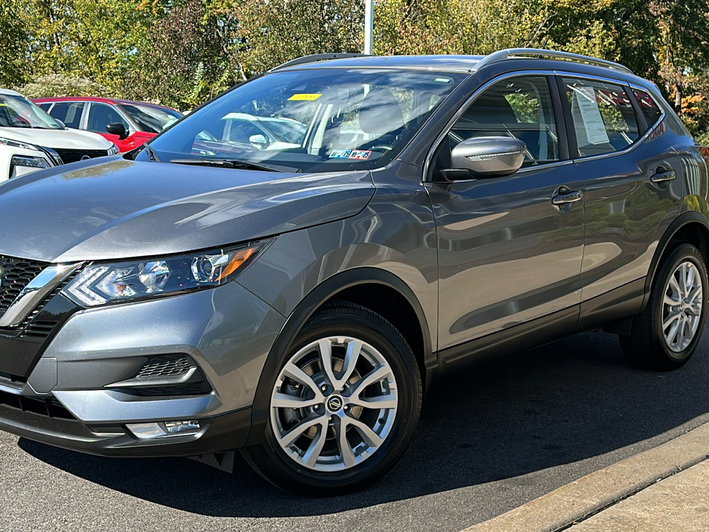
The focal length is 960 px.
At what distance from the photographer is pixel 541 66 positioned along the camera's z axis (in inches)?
205

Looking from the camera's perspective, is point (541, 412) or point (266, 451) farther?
point (541, 412)

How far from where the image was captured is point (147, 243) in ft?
10.9

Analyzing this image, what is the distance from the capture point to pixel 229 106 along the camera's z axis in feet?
16.7

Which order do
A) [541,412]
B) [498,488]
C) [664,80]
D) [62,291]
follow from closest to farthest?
[62,291]
[498,488]
[541,412]
[664,80]

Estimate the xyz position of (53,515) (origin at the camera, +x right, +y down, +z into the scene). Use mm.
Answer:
(-1124, 933, 3552)

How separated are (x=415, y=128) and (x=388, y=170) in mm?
334

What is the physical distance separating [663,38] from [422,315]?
39.5m

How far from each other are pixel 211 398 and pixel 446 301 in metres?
1.27

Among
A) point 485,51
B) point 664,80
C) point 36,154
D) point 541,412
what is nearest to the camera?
point 541,412

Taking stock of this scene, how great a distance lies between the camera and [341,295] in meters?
3.85

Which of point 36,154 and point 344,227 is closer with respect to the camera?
point 344,227

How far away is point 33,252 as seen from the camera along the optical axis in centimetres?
340

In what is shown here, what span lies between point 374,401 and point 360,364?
0.16 metres

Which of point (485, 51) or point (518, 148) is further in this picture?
point (485, 51)

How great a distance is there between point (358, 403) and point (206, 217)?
98cm

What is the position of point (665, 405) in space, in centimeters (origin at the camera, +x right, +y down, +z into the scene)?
(169, 76, 533)

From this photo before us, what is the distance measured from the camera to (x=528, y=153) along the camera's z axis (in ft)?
15.9

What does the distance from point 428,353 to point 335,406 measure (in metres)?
0.58

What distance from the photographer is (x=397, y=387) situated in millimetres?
3948

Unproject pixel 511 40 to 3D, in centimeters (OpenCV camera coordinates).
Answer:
(442, -635, 2738)

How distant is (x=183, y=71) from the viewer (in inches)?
1353

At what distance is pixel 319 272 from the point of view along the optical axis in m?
3.61
